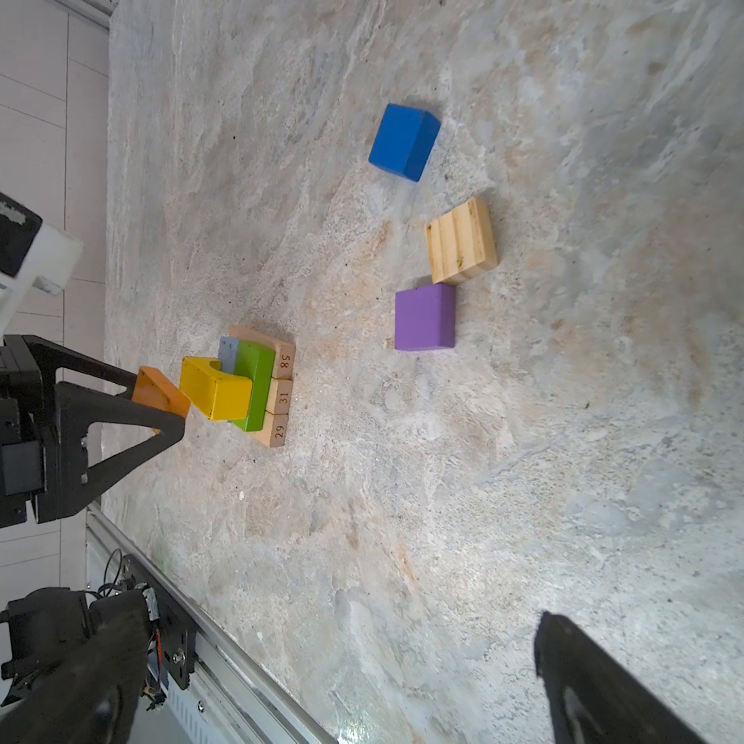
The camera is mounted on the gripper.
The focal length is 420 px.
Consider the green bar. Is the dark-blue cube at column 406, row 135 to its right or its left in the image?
right
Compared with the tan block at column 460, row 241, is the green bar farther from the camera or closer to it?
farther
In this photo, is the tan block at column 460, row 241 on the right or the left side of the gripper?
right
